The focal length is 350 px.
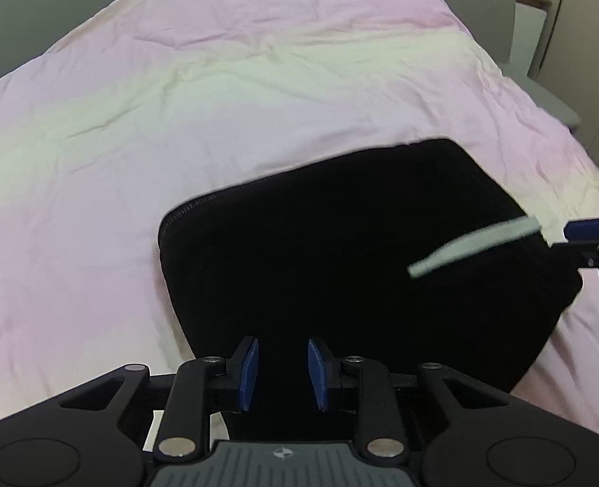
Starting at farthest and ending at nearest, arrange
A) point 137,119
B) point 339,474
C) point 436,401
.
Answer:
point 137,119 > point 436,401 > point 339,474

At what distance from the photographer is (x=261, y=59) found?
0.590m

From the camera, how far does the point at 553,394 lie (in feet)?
0.739

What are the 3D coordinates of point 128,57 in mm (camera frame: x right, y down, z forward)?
(-352, -397, 606)

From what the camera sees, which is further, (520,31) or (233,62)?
(520,31)

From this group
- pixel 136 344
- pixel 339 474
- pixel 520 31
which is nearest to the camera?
pixel 339 474

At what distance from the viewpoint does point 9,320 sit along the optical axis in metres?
0.264

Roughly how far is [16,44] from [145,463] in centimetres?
124.6

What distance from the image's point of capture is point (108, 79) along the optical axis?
1.817 feet

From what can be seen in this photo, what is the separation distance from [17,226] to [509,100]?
0.851 m

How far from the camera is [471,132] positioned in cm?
45.1

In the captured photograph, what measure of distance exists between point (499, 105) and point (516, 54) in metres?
1.270

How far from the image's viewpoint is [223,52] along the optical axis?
1.995 ft

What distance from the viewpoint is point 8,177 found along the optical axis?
0.400 metres

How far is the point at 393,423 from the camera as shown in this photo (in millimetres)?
68

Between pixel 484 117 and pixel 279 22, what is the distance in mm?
478

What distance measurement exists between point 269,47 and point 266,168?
37.4 cm

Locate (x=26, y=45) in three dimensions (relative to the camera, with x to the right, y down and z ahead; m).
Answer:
(-0.825, -0.626, 0.709)

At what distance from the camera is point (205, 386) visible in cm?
8.4

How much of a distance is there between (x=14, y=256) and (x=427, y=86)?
0.658 meters

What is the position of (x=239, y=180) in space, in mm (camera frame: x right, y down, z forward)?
(-67, -70, 386)

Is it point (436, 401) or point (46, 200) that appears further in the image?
point (46, 200)
